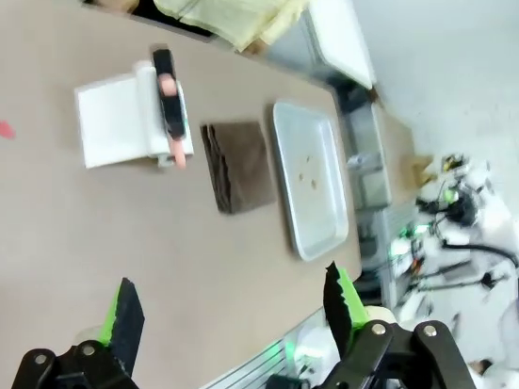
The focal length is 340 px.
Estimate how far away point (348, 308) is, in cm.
10.7
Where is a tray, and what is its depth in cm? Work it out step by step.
Pixel: (316, 212)
Opposite edges: (299, 107), (324, 252)
Size in pixels = sqrt((324 - 299)^2 + (252 - 107)^2) = 147 px
True size: about 36.9 cm
Depth = focal length * true size / size in pixels = 340 * 36.9 / 147 = 85.3 cm
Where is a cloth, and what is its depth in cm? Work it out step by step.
Pixel: (235, 145)
Opposite edges: (230, 123), (248, 210)
Size in pixels = sqrt((248 - 230)^2 + (210 - 123)^2) = 89 px
True size: about 16.3 cm
Depth = focal length * true size / size in pixels = 340 * 16.3 / 89 = 62.3 cm
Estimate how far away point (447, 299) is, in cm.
294.2
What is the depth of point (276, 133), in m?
0.716
